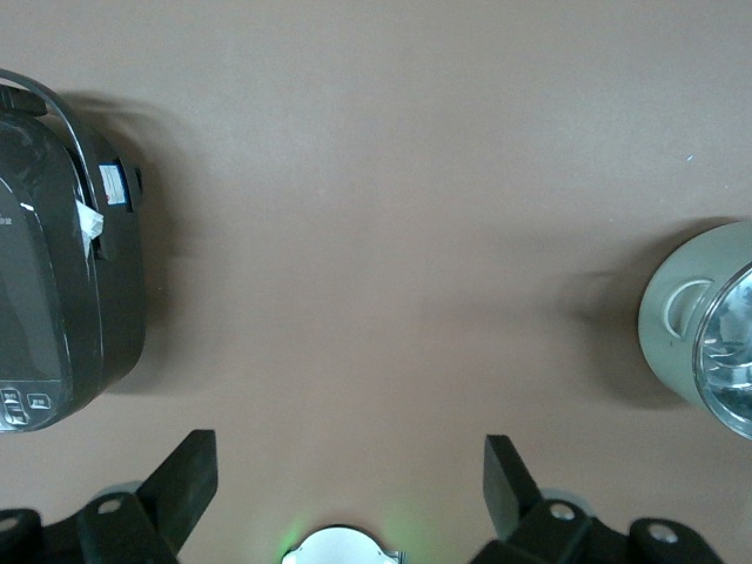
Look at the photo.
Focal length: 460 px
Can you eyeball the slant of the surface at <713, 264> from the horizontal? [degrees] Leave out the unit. 87
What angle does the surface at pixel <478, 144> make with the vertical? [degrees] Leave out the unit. 90
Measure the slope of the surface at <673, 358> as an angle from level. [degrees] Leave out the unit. 89
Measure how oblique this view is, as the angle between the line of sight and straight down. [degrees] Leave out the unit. 13
